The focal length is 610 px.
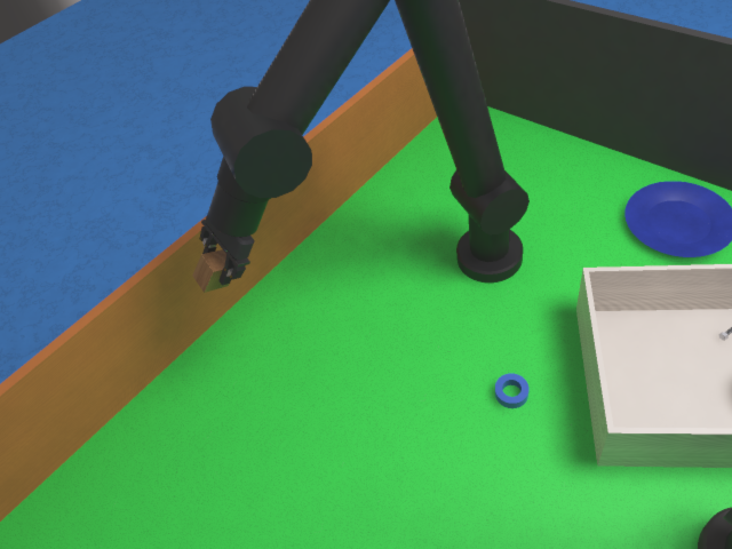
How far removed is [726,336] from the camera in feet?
3.303

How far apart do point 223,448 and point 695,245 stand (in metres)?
0.953

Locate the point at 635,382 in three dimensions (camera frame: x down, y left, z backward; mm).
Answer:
(181, -452, -995)

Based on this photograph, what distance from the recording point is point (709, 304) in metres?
1.046

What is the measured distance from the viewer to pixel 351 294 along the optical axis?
1.221 meters

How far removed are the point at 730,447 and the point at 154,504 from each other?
2.907ft

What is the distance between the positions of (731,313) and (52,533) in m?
1.202

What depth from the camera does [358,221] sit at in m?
1.347

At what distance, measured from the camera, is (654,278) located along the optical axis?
100.7 centimetres

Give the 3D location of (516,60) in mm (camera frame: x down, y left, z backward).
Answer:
(-490, -343, -1372)

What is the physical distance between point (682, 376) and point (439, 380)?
0.407 m

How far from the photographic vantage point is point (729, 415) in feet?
3.058

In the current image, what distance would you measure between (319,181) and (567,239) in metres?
0.528

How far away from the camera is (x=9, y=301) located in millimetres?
2598

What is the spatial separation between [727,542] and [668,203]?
2.262 feet

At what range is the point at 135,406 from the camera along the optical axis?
1141mm

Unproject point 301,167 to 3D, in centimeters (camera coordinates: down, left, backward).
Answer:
(-13.6, 8.1, -78.2)

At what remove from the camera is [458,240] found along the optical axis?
1.263 metres
